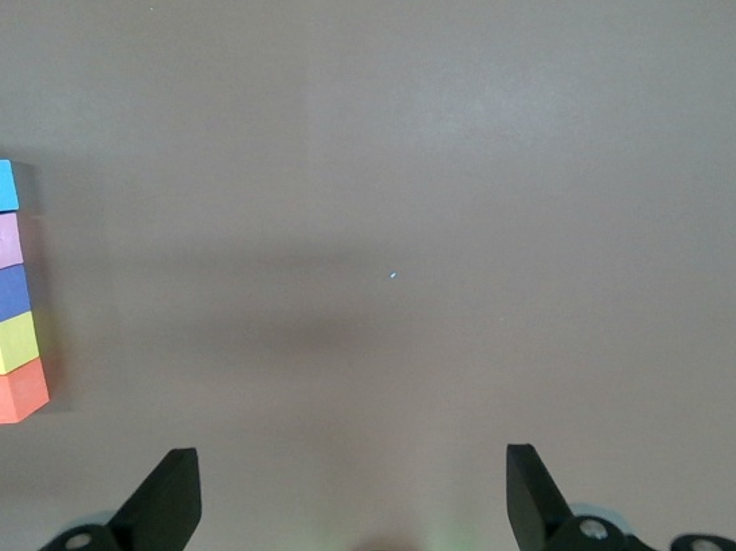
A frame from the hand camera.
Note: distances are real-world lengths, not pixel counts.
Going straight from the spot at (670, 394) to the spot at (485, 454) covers 250 millimetres.
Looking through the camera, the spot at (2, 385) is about 635 millimetres away.
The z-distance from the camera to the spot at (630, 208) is 603 millimetres.
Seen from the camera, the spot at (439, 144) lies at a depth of 601 millimetres.
